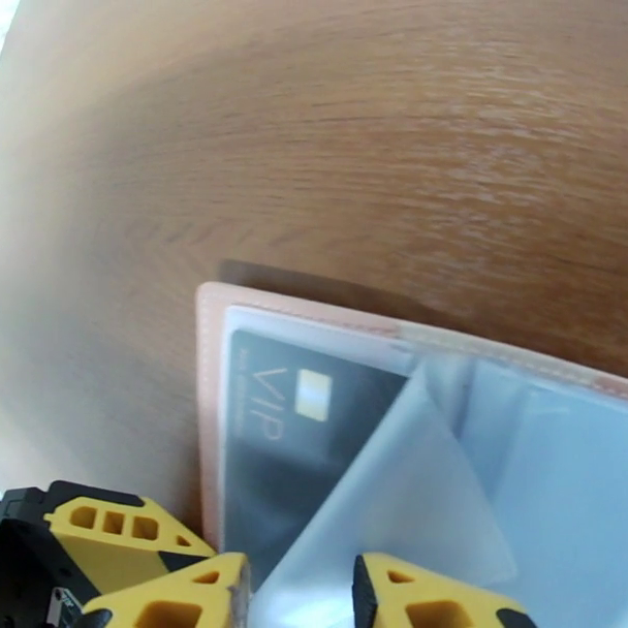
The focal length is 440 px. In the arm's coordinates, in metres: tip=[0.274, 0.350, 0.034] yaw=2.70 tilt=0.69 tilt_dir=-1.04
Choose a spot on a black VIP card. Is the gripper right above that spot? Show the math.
Black VIP card: at (305, 408)
Where the gripper would land: (355, 534)
Error right in the image ≈ -0.017 m
Error up in the image ≈ 0.031 m
Image right, in the arm's axes = (cos(yaw), sin(yaw)) = (cos(2.70), sin(2.70)) = (-0.904, 0.427)
Image up, in the arm's axes = (-sin(yaw), cos(yaw)) = (-0.427, -0.904)
Move = error right × image right + error up × image up = -0.017 × (-0.904, 0.427) + 0.031 × (-0.427, -0.904) = (0.002, -0.035) m
New position = tip + move = (0.274, 0.350) + (0.002, -0.035) = (0.276, 0.315) m
Distance to move = √(0.002² + (-0.035)²) = 0.035 m
Lined up (within 0.02 m)? 0.035 ≥ 0.02, so no
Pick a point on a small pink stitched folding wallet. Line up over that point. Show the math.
Small pink stitched folding wallet: at (606, 474)
Where the gripper would land: (355, 534)
Error right in the image ≈ 0.058 m
Error up in the image ≈ 0.023 m
Image right, in the arm's axes = (cos(yaw), sin(yaw)) = (cos(2.70), sin(2.70)) = (-0.904, 0.427)
Image up, in the arm's axes = (-sin(yaw), cos(yaw)) = (-0.427, -0.904)
Move = error right × image right + error up × image up = 0.058 × (-0.904, 0.427) + 0.023 × (-0.427, -0.904) = (-0.062, 0.004) m
New position = tip + move = (0.274, 0.350) + (-0.062, 0.004) = (0.212, 0.354) m
Distance to move = √((-0.062)² + 0.004²) = 0.062 m
Lined up to begin with (within 0.02 m)? 0.062 ≥ 0.02, so no
